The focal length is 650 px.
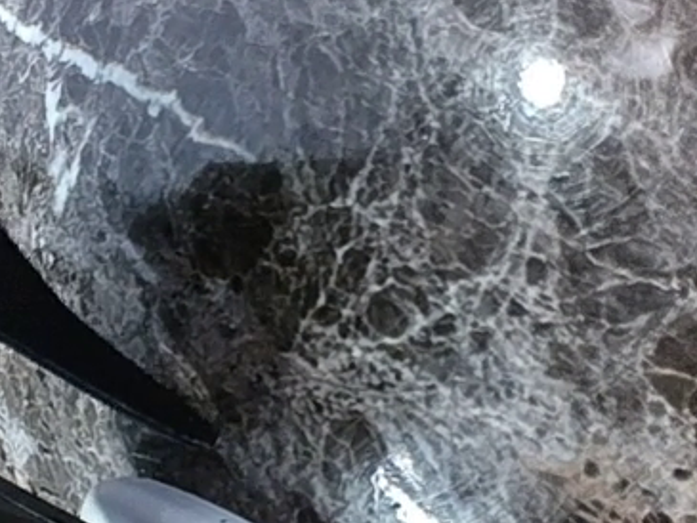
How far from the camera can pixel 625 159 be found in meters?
0.09

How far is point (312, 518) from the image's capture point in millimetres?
106

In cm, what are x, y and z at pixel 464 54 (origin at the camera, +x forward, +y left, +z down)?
(10.1, -1.9, -3.3)

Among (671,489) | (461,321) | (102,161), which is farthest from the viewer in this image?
(102,161)

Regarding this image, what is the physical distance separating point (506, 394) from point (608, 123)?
4.1 centimetres

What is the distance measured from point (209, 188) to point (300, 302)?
0.03 m

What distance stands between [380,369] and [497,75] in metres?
0.05

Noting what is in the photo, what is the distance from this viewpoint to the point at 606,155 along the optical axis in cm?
8.6

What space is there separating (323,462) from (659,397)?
0.06 meters

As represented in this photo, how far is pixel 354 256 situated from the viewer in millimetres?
108

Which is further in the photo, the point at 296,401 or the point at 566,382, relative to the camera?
the point at 296,401

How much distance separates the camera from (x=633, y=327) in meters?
0.08

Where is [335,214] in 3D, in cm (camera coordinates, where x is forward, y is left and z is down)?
(11.1, 0.2, -0.8)

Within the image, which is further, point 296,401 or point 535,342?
point 296,401

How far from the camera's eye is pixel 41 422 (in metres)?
0.16

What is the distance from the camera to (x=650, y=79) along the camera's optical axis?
0.08 m

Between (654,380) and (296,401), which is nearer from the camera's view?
(654,380)

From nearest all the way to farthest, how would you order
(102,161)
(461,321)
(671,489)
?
(671,489), (461,321), (102,161)

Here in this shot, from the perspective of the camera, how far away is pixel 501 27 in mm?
97

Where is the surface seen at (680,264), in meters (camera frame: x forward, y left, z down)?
(0.079, -0.044, 0.000)

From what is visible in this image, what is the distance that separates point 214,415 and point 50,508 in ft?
0.13

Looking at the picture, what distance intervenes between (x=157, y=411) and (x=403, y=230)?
0.05 metres

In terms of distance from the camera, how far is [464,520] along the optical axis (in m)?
0.09
